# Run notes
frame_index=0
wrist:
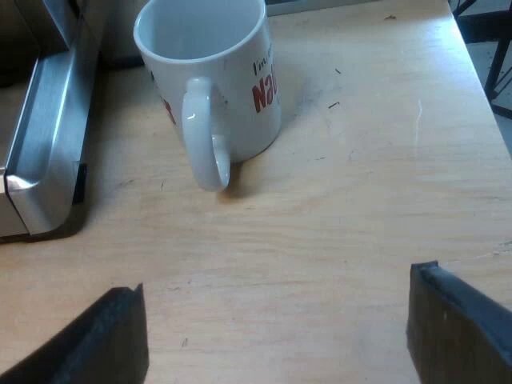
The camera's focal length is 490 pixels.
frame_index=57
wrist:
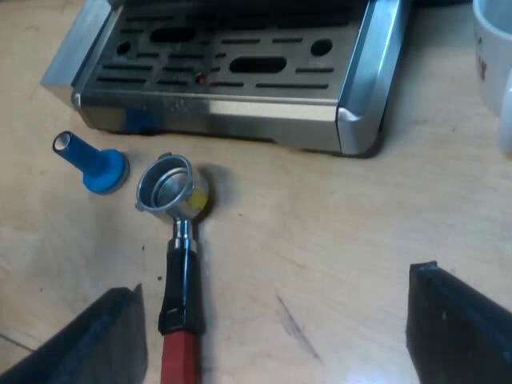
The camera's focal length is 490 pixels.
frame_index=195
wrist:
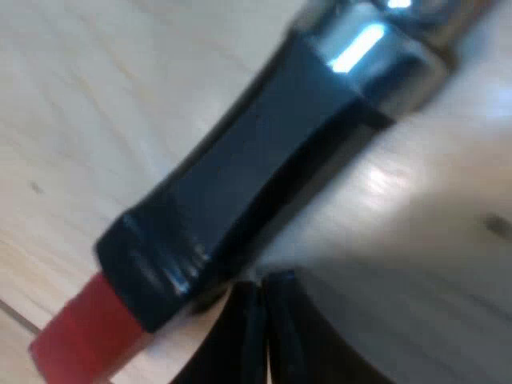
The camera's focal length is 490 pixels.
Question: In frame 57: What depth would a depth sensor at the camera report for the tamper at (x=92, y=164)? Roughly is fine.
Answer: ~49 cm.

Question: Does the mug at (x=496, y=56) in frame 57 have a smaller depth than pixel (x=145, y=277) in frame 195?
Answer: No.

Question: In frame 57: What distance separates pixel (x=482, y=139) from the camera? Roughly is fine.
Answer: ~38 cm.

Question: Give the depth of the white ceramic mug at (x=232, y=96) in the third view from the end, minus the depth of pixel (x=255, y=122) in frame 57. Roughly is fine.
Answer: -12 cm.

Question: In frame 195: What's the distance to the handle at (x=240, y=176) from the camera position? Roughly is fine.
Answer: ~10 cm.

